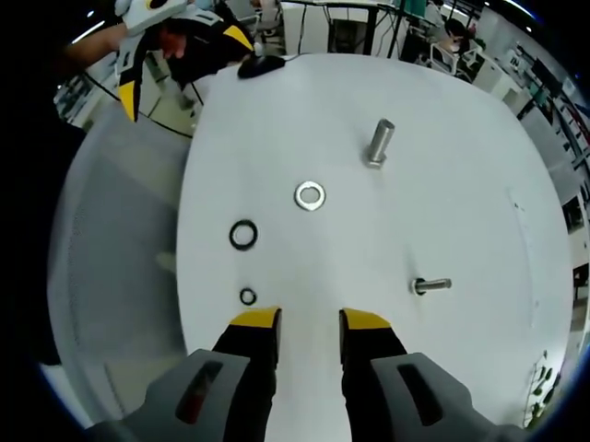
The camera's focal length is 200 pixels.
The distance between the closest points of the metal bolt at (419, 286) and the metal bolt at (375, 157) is 137 mm.
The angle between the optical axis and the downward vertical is 21 deg.
